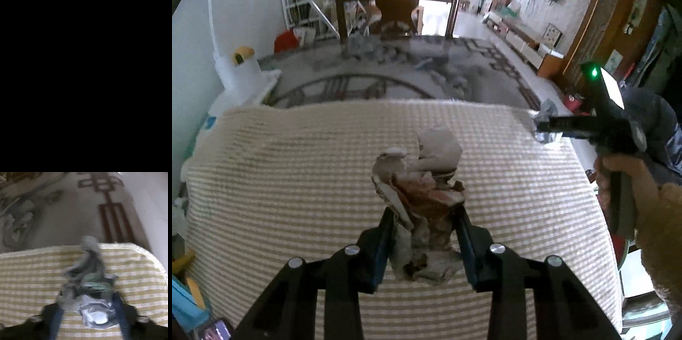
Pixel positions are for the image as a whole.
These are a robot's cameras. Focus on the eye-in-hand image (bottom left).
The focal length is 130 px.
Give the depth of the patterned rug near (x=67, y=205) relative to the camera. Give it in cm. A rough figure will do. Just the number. 23
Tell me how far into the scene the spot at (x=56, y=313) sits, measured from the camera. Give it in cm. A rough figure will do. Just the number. 9
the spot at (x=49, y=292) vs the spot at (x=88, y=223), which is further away spot at (x=88, y=223)
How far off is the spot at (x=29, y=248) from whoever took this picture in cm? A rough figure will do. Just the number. 20
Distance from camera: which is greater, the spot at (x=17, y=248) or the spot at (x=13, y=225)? spot at (x=13, y=225)
